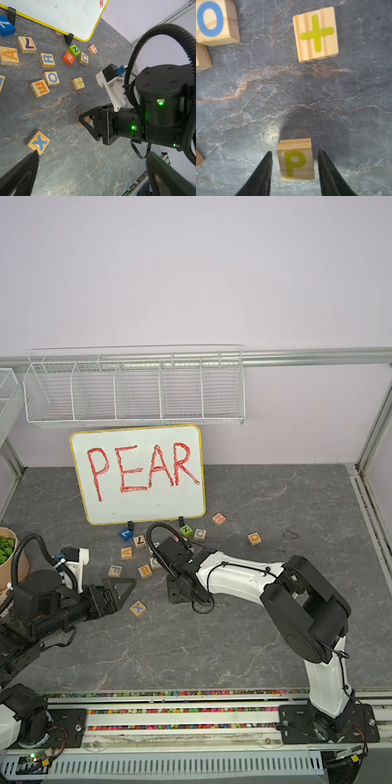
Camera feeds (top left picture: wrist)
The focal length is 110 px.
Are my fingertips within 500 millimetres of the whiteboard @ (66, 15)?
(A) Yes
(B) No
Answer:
A
